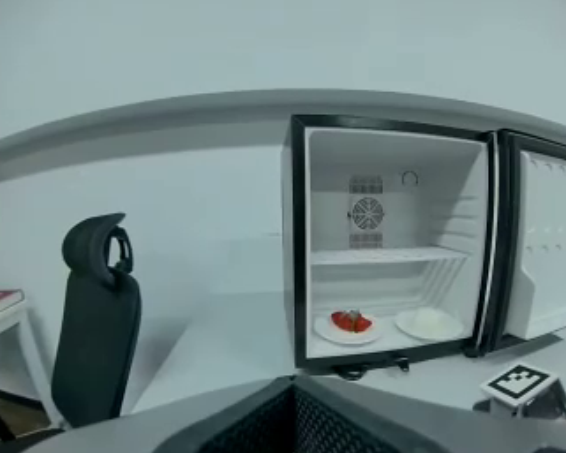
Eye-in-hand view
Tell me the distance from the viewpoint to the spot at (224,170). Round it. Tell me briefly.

It's 99 centimetres away.

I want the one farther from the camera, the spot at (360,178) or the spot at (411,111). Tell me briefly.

My answer is the spot at (411,111).

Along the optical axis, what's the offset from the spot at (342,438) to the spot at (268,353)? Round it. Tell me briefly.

I'd say 52 centimetres.

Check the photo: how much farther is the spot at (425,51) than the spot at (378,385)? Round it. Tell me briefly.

39 centimetres more distance.

